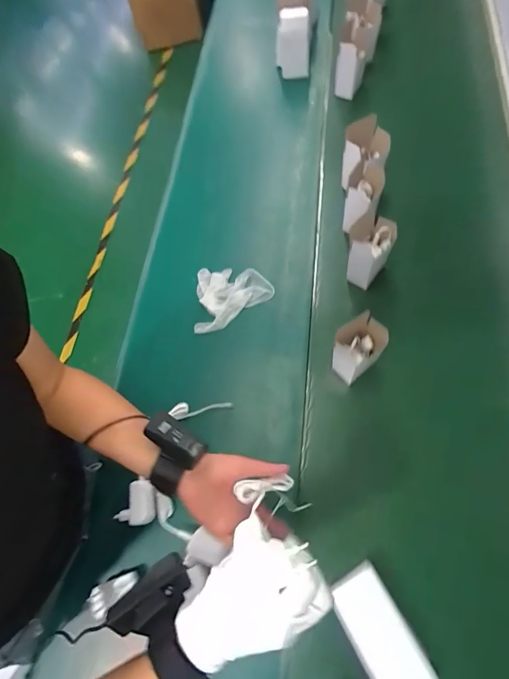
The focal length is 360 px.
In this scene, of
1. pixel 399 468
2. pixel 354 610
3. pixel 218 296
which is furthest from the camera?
pixel 218 296

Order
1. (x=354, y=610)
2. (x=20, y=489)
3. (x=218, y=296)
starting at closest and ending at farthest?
(x=20, y=489), (x=354, y=610), (x=218, y=296)

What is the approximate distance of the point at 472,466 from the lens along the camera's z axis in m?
0.512

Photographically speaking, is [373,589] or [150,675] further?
[373,589]

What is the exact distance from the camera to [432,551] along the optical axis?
0.489m

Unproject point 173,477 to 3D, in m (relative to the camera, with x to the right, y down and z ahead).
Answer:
(-0.090, 0.153, 0.402)

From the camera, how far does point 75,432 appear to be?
0.419m

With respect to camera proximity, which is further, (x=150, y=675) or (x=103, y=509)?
(x=103, y=509)

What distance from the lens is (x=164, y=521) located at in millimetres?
551

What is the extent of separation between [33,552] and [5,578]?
37 mm

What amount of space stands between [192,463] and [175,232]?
0.930 metres

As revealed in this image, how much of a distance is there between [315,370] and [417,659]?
1.362ft

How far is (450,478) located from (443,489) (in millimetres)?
18

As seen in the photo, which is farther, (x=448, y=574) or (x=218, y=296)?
(x=218, y=296)

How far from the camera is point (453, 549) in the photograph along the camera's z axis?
0.484 meters

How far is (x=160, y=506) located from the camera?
55.9 centimetres

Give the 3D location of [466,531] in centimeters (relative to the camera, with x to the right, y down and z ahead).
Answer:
(28.5, 25.8, 48.8)

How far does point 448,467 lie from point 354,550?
18.0cm

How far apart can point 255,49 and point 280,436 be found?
1634 mm

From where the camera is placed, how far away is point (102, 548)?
0.531 m

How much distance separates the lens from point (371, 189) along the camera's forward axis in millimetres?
682

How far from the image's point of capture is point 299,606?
27.3 centimetres

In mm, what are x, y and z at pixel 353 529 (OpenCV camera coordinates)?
(142, 274, 523)
